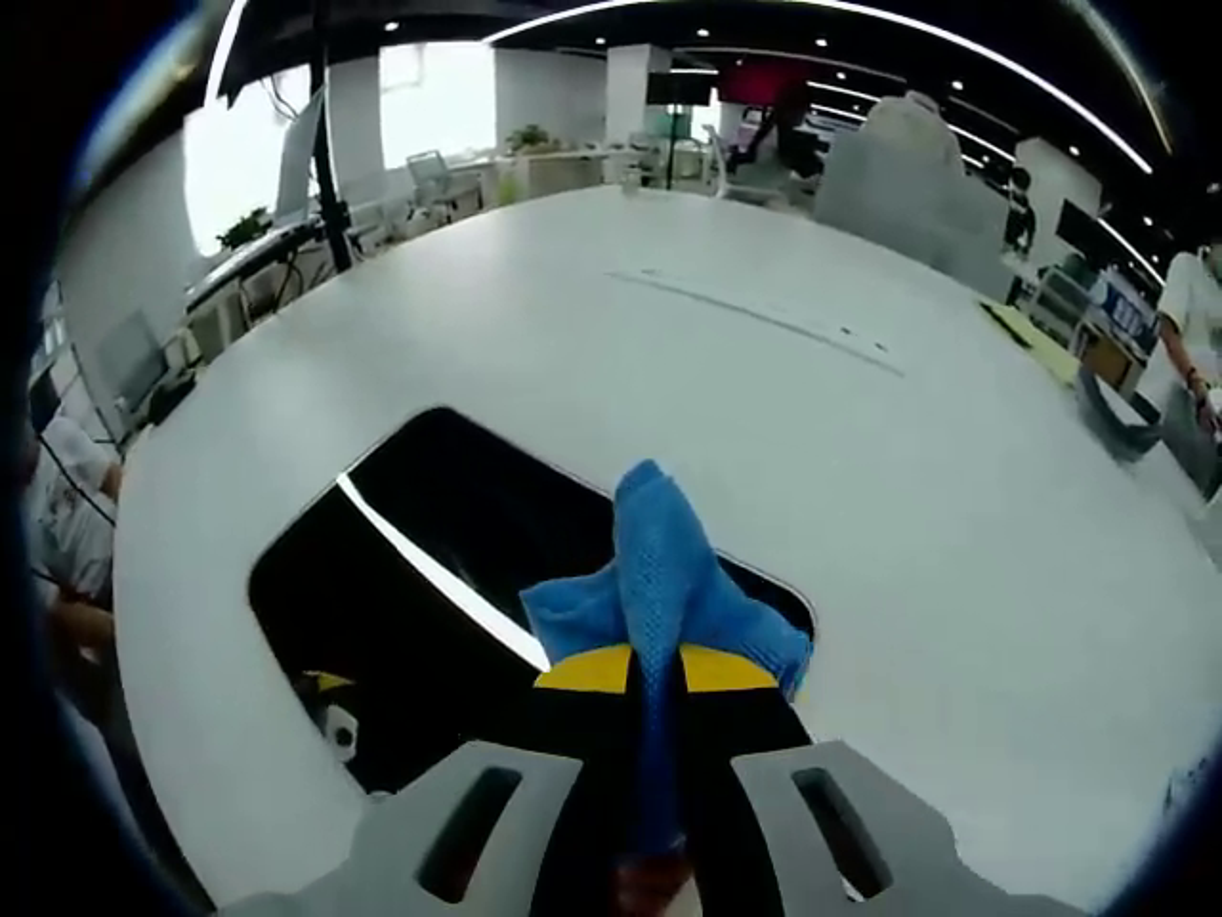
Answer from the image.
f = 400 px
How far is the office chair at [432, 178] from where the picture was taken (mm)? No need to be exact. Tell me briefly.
The office chair at [432, 178] is at a depth of 2705 mm.
